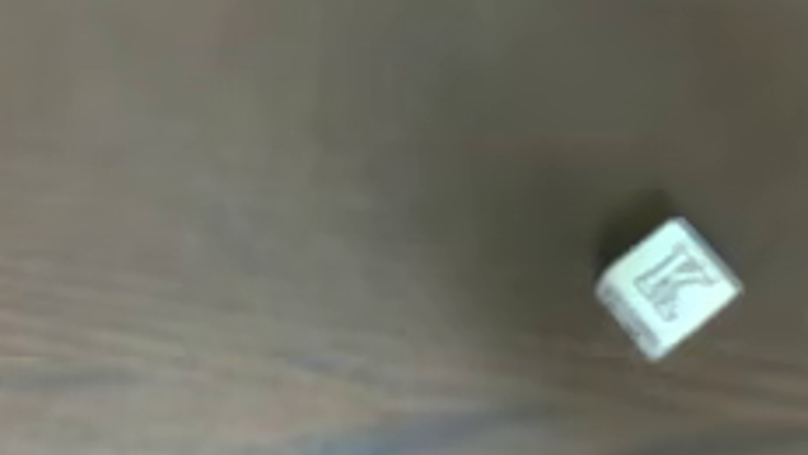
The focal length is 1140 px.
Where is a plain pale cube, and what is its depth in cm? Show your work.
Location: (666, 285)
Endpoints: (620, 324), (713, 250)
Span in the image = sqrt((713 - 620)**2 + (324 - 250)**2) = 119 px
Real span ~ 3.8 cm
Distance = focal length * real span / span in the image = 1140 * 3.8 / 119 = 36.4 cm
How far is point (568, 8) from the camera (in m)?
0.428
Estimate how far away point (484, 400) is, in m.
0.374
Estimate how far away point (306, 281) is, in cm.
39.1
